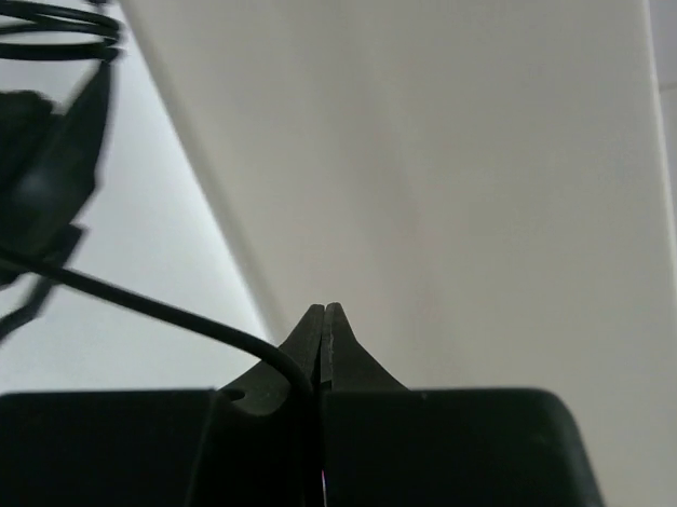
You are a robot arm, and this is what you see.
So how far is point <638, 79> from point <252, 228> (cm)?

48.6 centimetres

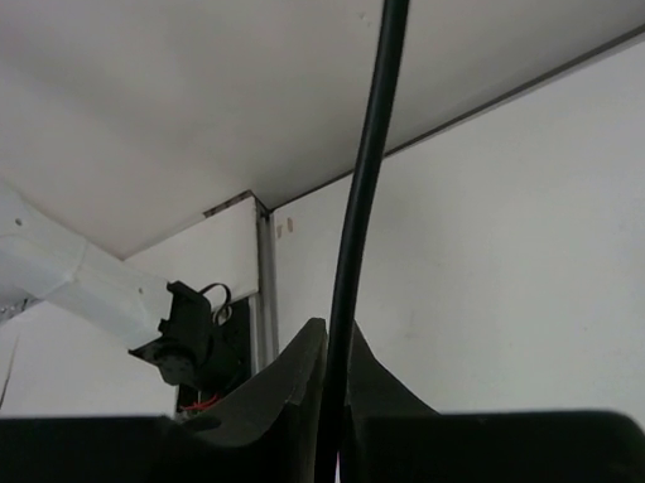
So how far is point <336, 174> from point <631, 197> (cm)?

44.5 centimetres

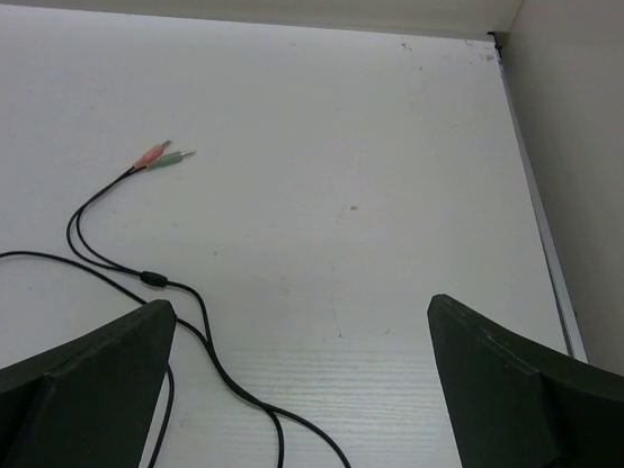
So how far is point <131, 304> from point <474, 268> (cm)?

28.3 centimetres

